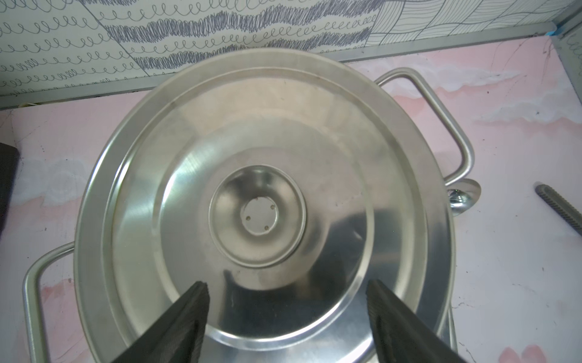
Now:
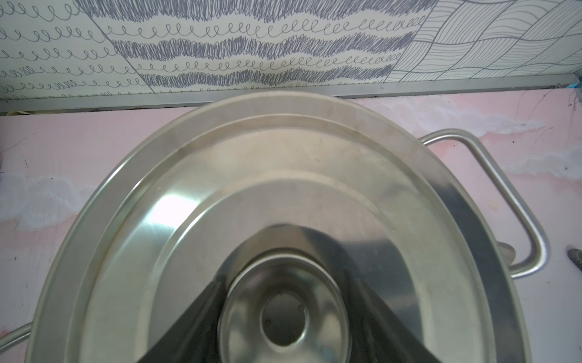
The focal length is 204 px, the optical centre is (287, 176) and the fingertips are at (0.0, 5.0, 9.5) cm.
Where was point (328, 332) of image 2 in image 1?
[291, 218]
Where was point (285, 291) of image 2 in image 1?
[259, 195]
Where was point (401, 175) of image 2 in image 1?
[352, 106]
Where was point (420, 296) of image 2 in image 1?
[363, 191]
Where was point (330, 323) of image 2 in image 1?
[292, 211]
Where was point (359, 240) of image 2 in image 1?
[315, 154]
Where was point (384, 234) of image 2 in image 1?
[335, 149]
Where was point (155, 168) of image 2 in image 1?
[155, 120]
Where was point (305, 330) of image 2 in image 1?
[275, 221]
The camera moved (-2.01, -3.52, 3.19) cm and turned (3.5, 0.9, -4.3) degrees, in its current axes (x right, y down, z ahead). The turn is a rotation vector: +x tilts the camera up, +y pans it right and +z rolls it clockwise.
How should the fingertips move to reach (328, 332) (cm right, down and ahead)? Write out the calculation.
Match in image 1: (291, 218)
Lens distortion: small
Corrected for the turn = (291, 218) rotated by (-3.5, -0.9, 4.3) degrees = (284, 231)
Shift in y = 231 - 332 = -101 px
Pixels from centre = 231 - 176 = 55 px
Depth = (focal length * move down - pixels from centre * move ahead) / shift = (204 * (-3.52) - 55 * 3.19) / (-101) = (-718.08 - 175.45) / (-101) = -893.53 / (-101) = 8.8 cm
Right of the camera ~ 1.8 cm
Down from the camera ~ 6.3 cm
Offset = (right, down, depth) - fingertips = (1.8, 6.3, 8.8) - (0.0, 5.0, 9.5) = (1.8, 1.3, -0.7) cm
Would closing now pinch that exact spot? yes
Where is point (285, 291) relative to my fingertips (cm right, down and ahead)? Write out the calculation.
Match in image 1: (259, 195)
Lens distortion: small
Corrected for the turn = (259, 195) rotated by (-3.5, -0.9, 4.3) degrees = (254, 205)
Shift in y = 205 - 291 = -86 px
Pixels from centre = 205 - 176 = 29 px
Depth = (focal length * move down - pixels from centre * move ahead) / shift = (204 * (-3.52) - 29 * 3.19) / (-86) = (-718.08 - 92.51) / (-86) = -810.59 / (-86) = 9.4 cm
Right of the camera ~ -0.1 cm
Down from the camera ~ 4.9 cm
Offset = (right, down, depth) - fingertips = (-0.1, 4.9, 9.4) - (0.0, 5.0, 9.5) = (-0.1, -0.1, -0.1) cm
Would closing now pinch that exact spot? yes
